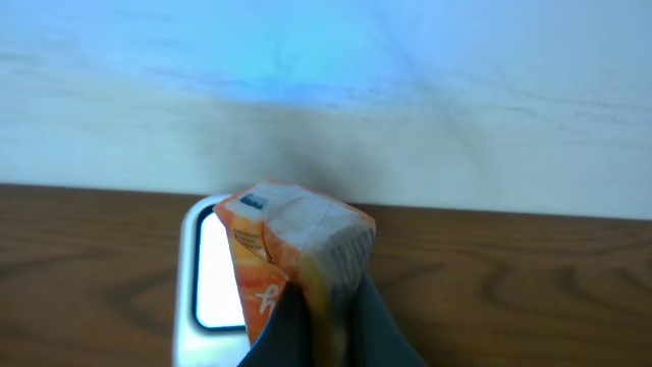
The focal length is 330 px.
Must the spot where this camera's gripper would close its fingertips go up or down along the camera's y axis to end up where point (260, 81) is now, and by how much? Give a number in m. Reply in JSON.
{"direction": "up", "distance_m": 0.107}

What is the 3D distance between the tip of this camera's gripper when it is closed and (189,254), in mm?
151

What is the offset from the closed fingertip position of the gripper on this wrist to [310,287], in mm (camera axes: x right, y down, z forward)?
(-3, -9, -14)

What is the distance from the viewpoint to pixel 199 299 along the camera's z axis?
8.15 inches

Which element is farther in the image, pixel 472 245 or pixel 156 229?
pixel 472 245

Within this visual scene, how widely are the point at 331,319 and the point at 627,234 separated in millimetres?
479

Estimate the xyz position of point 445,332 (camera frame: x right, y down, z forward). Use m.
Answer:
(0.108, 0.133, 0.290)

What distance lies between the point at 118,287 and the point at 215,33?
8.57 inches

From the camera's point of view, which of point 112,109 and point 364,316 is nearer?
point 364,316

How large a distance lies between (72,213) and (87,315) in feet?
0.335

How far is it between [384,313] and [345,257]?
0.066 feet

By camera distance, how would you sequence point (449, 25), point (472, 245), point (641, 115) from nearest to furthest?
point (449, 25) < point (641, 115) < point (472, 245)

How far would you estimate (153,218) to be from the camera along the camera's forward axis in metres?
0.313

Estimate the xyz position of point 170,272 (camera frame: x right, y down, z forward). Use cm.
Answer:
(-13.2, 7.9, 28.5)

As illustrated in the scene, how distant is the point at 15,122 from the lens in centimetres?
26.0

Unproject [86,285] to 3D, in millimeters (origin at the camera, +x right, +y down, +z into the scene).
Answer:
(-195, 85, 269)

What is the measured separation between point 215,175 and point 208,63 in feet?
0.398

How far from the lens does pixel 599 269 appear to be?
357mm

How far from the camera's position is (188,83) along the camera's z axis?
0.236 meters

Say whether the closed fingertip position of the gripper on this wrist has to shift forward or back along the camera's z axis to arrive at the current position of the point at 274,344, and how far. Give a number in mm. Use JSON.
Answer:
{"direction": "back", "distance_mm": 36}

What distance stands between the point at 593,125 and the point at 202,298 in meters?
0.338

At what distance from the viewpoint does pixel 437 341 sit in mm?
285

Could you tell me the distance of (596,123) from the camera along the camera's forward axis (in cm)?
27.9

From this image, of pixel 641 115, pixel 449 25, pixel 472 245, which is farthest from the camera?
pixel 472 245

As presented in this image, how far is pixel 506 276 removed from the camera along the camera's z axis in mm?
334

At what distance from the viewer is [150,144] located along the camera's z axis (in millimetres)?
282

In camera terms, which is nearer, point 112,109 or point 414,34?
point 414,34
